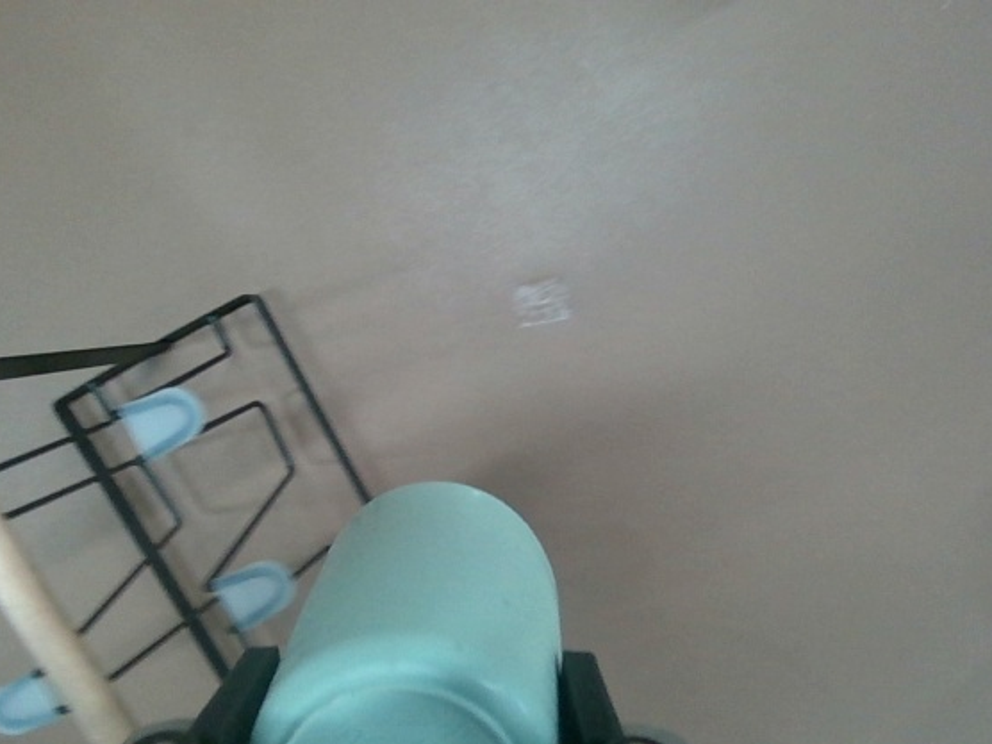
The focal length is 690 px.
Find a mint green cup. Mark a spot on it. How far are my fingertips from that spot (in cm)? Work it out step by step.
Where the fingertips would meet: pixel (424, 682), depth ~ 16.4 cm
Mint green cup: pixel (404, 739), depth ~ 12.1 cm
Ahead = object depth - fingertip depth = 12.1 - 16.4 = -4.3 cm
Right of the fingertips ~ -0.1 cm
Down from the fingertips ~ -0.6 cm
Straight-line distance = sqrt(ahead**2 + right**2 + down**2) = sqrt((-4.3)**2 + (-0.1)**2 + (-0.6)**2) = 4.3 cm
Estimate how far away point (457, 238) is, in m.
0.362
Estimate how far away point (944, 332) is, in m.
0.355
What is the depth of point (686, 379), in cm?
36.8
